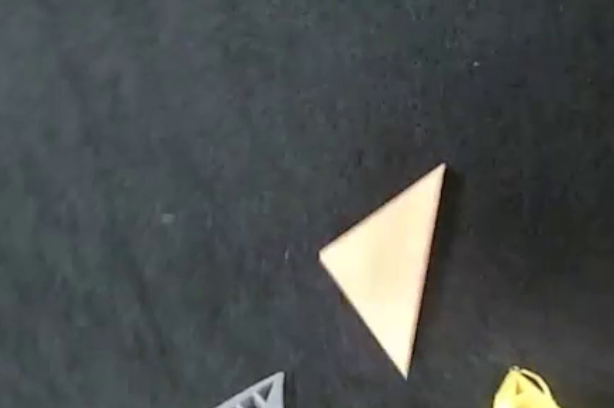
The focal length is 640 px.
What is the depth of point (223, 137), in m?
0.15
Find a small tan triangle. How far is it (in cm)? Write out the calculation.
Location: (389, 265)
Endpoints: (320, 251), (427, 270)
Span in pixels = sqrt((427 - 320)**2 + (270 - 251)**2) = 109 px
Physical span ~ 2.5 cm
Depth = focal length * physical span / span in pixels = 640 * 2.5 / 109 = 14.7 cm
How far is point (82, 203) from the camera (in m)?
0.16
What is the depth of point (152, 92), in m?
0.15
